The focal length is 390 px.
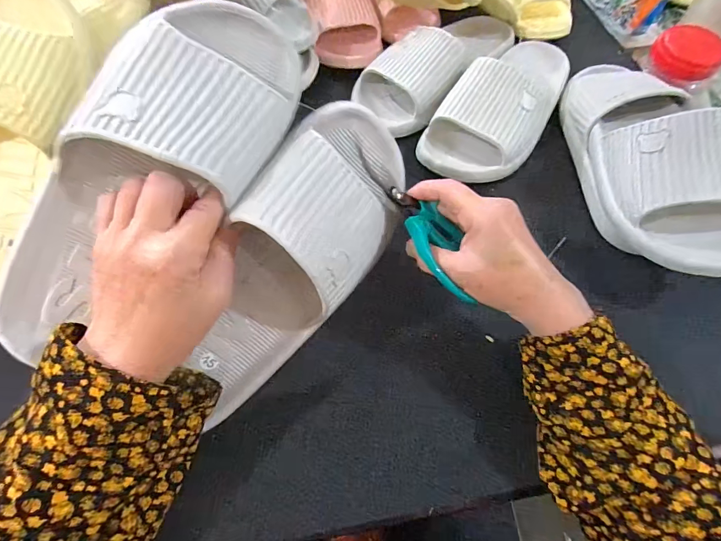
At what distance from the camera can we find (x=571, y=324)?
10.38 inches

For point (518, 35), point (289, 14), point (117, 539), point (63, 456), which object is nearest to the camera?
point (63, 456)

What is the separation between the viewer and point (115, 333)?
21.9 centimetres

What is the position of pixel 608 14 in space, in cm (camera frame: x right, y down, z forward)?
(40.7, -42.0, 64.0)

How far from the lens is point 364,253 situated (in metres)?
0.297

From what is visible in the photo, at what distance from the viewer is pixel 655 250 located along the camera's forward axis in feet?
1.130

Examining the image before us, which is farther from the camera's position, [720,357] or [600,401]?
[720,357]

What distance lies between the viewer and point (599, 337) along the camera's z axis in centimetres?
26.2

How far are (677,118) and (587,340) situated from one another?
239 mm

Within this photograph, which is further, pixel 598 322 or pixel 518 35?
pixel 518 35

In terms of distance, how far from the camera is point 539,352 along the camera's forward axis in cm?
28.1

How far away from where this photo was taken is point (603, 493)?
0.842 feet

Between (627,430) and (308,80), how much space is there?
1.581ft

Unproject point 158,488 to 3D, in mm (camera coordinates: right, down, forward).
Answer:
(-133, 143, 256)

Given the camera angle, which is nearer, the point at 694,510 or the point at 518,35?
the point at 694,510

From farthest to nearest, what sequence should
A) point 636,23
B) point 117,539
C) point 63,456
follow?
1. point 636,23
2. point 117,539
3. point 63,456

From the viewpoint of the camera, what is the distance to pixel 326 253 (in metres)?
0.264

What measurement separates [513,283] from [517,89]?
0.266 meters

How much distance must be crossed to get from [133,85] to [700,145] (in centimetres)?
44.5

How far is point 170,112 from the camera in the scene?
0.232 meters

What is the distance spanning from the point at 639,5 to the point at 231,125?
0.703 m

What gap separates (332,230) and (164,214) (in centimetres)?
10.4

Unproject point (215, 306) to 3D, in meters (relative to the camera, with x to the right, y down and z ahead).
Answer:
(-0.091, 0.023, 0.245)
